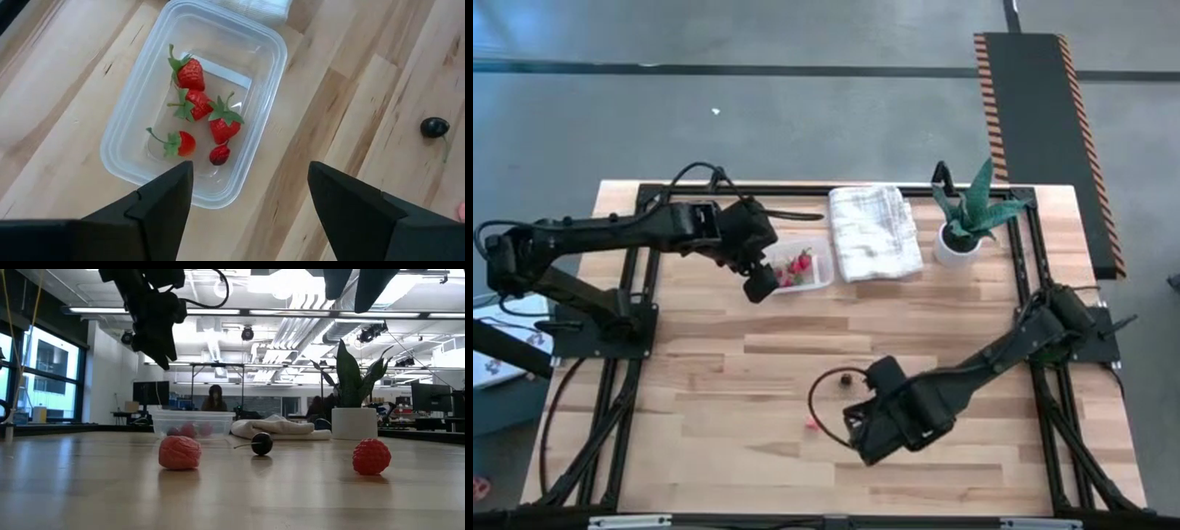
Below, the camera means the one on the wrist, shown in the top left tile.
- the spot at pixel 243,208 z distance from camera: 250 mm
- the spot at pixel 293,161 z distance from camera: 263 mm
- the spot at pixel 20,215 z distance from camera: 223 mm
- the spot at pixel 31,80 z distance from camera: 239 mm
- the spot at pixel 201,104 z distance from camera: 227 mm
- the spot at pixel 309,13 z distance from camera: 290 mm
